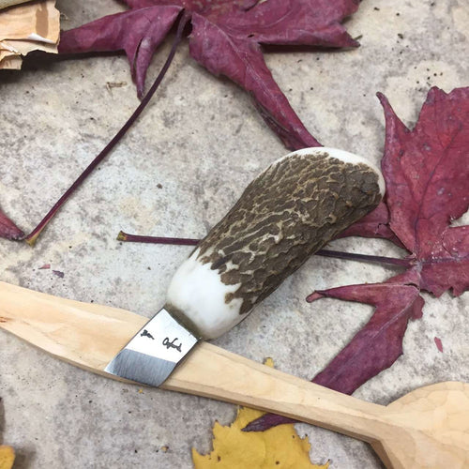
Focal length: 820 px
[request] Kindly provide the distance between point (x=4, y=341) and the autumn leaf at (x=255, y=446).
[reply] around 4.8 inches
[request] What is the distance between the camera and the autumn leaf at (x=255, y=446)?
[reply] around 14.0 inches
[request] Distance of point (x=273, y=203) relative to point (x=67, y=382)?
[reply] around 4.8 inches
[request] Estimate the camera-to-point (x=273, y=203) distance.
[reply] around 13.9 inches
